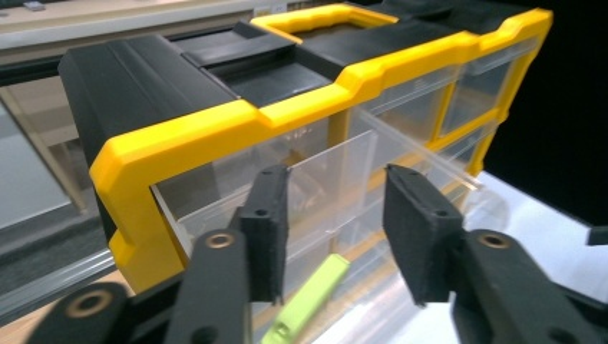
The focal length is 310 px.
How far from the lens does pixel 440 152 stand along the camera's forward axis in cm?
31.6

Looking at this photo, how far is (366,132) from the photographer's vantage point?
174mm

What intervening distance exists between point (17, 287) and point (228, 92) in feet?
4.908

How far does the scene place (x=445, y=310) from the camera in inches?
15.44

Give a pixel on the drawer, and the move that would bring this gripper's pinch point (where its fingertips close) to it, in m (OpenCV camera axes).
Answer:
(337, 187), offset (0.010, 0.001, 0.068)

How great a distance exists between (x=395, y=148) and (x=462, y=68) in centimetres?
11.9

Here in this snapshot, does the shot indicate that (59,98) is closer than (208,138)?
No

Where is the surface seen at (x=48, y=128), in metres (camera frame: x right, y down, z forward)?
(-0.945, -0.162, 1.138)

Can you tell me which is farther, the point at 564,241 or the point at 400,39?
the point at 564,241

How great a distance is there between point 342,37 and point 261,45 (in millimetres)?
59

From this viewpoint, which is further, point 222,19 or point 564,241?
point 222,19

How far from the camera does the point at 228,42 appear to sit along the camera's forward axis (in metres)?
0.236

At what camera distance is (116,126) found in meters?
0.130

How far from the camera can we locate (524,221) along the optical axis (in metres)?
0.505

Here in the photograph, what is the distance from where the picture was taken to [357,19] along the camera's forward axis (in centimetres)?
29.9

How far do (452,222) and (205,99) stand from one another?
121 millimetres

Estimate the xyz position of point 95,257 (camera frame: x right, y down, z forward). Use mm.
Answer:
(-840, 342, 1241)

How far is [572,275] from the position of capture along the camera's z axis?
0.429m
